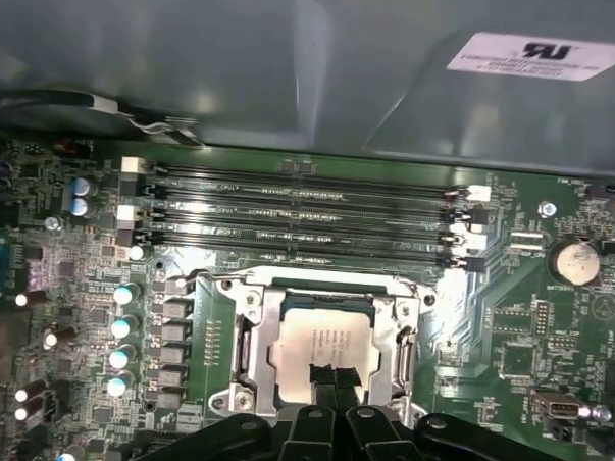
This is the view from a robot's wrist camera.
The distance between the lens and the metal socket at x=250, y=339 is 18 centimeters.
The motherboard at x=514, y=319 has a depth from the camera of 19 centimeters.
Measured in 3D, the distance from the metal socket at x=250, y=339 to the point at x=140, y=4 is 14 centimeters.
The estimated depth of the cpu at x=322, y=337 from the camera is 18 centimeters.
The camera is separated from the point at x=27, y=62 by 11 centimeters.
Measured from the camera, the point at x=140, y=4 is 8 centimeters away.
